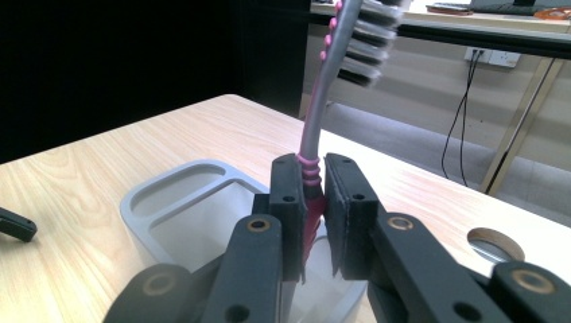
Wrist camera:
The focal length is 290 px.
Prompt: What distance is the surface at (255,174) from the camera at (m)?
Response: about 0.404 m

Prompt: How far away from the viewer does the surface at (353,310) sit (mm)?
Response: about 119 mm

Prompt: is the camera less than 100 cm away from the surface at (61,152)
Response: yes

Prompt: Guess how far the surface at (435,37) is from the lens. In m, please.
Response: about 0.880 m

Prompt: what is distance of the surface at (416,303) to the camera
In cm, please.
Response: about 5.1 cm

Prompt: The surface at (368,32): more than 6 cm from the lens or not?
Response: yes

